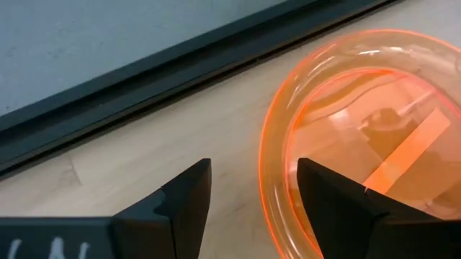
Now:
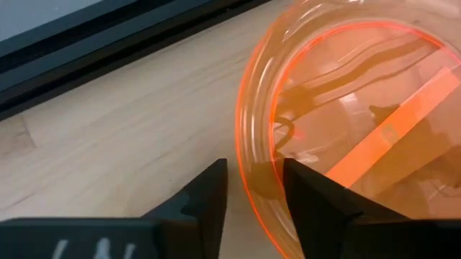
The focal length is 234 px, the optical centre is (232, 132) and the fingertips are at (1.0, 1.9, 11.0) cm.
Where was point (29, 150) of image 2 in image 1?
[74, 186]
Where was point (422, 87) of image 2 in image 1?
[419, 126]
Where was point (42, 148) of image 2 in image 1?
[86, 185]
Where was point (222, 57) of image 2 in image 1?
[250, 101]
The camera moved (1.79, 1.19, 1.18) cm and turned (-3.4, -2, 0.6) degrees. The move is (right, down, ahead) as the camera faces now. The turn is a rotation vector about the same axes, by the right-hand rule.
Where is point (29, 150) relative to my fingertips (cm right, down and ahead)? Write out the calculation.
Same point in image 1: (74, 186)
Lens distortion: small
Corrected for the turn = (74, 186) rotated by (3.4, 2, -0.6) degrees = (88, 172)
Parallax in x = 88 - 29 = 59 px
Pixels from centre = 88 - 232 = -144 px
Depth = (focal length × move right - pixels from centre × move ahead) / parallax = (234 × 1.79 - (-144) × 1.18) / 59 = (418.86 - (-169.92)) / 59 = 588.78 / 59 = 10.0 cm
Right of the camera = (x - centre x) × depth / focal length = (29 - 232) × 10.0 / 234 = -8.7 cm
Down from the camera = (y - centre y) × depth / focal length = (150 - 132) × 10.0 / 234 = 0.8 cm
Offset = (right, down, depth) - fingertips = (-8.7, 0.8, 10.0) - (1.0, 1.9, 11.0) = (-9.7, -1.1, -1.0) cm
Between the fingers? no
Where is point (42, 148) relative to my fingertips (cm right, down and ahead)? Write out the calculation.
Same point in image 1: (86, 185)
Lens distortion: small
Corrected for the turn = (86, 185) rotated by (3.4, 2, -0.6) degrees = (99, 171)
Parallax in x = 99 - 42 = 57 px
Pixels from centre = 99 - 232 = -133 px
Depth = (focal length × move right - pixels from centre × move ahead) / parallax = (234 × 1.79 - (-133) × 1.18) / 57 = (418.86 - (-156.94)) / 57 = 575.8 / 57 = 10.1 cm
Right of the camera = (x - centre x) × depth / focal length = (42 - 232) × 10.1 / 234 = -8.2 cm
Down from the camera = (y - centre y) × depth / focal length = (148 - 132) × 10.1 / 234 = 0.7 cm
Offset = (right, down, depth) - fingertips = (-8.2, 0.7, 10.1) - (1.0, 1.9, 11.0) = (-9.2, -1.2, -0.9) cm
Between the fingers? no
